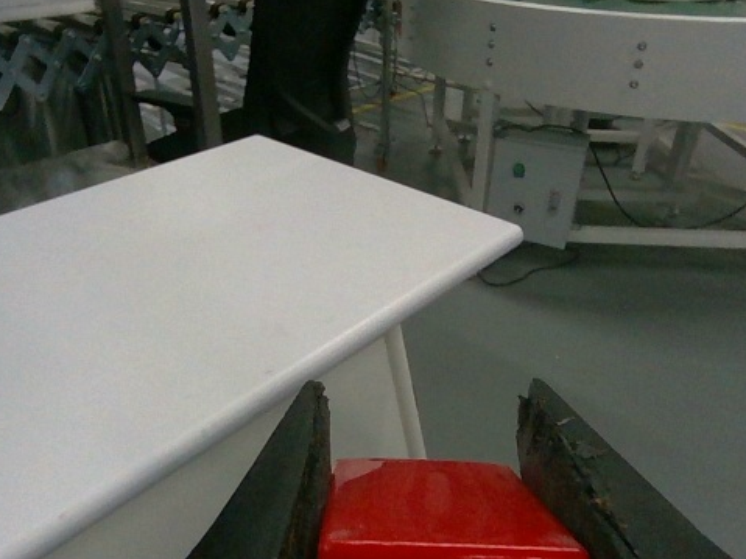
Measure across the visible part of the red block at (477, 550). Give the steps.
Physical size ≈ 3.3 cm
Edges: (318, 550), (584, 550)
Size in the image = 584 - 318 = 266 px
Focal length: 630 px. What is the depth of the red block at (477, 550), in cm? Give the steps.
Depth = focal length · physical size / size in the image = 630 · 3.3 / 266 = 7.8 cm
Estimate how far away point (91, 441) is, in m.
0.450
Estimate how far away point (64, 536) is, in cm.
39.8
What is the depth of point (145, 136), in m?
1.691
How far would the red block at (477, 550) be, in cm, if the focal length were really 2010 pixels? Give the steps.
Depth = focal length · physical size / size in the image = 2010 · 3.3 / 266 = 24.9 cm
